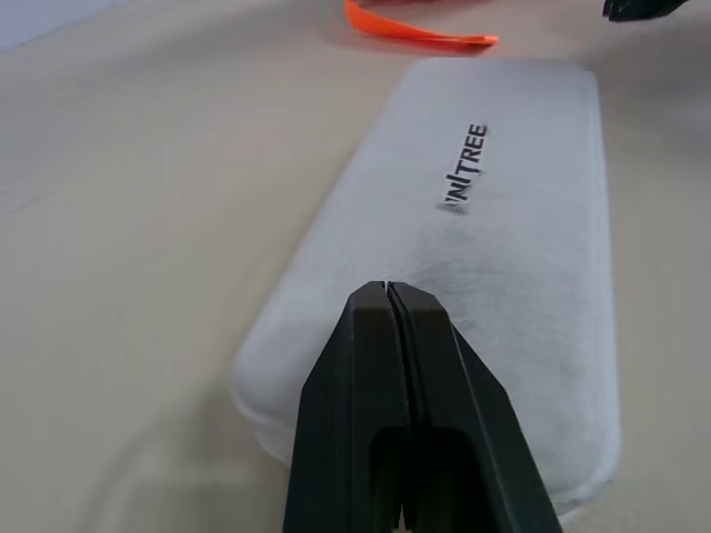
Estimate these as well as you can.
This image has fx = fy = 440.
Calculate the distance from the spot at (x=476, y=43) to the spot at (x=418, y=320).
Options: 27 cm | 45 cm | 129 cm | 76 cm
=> 27 cm
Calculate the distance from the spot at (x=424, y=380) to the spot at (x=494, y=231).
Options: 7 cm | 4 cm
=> 7 cm
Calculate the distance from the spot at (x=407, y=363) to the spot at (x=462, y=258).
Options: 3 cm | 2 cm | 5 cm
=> 5 cm
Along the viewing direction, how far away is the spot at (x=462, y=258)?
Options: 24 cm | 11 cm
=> 11 cm
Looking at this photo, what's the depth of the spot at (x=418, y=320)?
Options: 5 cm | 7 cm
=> 7 cm
